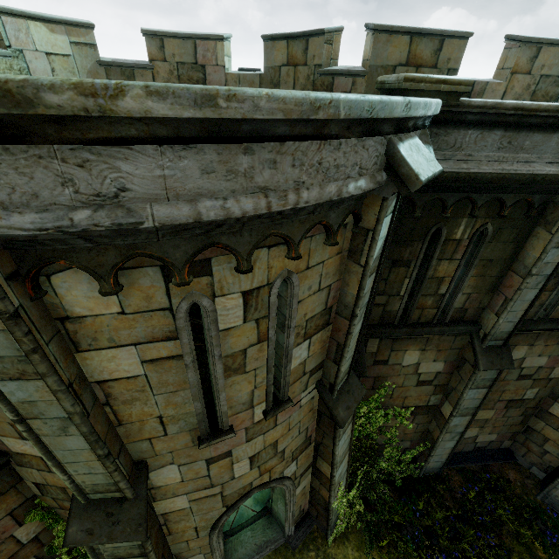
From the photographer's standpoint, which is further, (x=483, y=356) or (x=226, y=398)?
(x=483, y=356)

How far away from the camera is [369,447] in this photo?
340 inches

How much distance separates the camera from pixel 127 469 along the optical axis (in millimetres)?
3730

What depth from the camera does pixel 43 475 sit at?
4242mm

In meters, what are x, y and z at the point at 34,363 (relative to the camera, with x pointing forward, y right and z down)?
(2.26, -1.98, 0.68)

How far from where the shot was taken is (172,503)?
4.74 m

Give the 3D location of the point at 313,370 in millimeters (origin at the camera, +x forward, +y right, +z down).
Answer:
(4848, 583, 1583)

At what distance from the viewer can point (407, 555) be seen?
25.0 feet

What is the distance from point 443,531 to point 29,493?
10.0 m

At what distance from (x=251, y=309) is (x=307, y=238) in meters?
0.99

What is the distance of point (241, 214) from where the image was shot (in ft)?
7.02

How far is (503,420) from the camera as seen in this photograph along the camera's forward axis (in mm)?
9047

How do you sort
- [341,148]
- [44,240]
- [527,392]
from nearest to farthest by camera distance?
1. [44,240]
2. [341,148]
3. [527,392]

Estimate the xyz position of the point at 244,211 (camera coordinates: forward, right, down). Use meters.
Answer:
(2.14, -0.26, -0.52)

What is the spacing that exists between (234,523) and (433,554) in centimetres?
553

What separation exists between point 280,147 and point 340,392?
4731mm

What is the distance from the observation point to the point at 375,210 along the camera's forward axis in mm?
3334

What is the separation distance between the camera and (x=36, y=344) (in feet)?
7.24

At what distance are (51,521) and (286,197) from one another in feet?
23.0

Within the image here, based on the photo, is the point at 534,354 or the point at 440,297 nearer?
the point at 440,297

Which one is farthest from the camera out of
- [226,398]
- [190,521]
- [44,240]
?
[190,521]

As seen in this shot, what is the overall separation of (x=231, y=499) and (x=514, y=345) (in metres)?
7.82
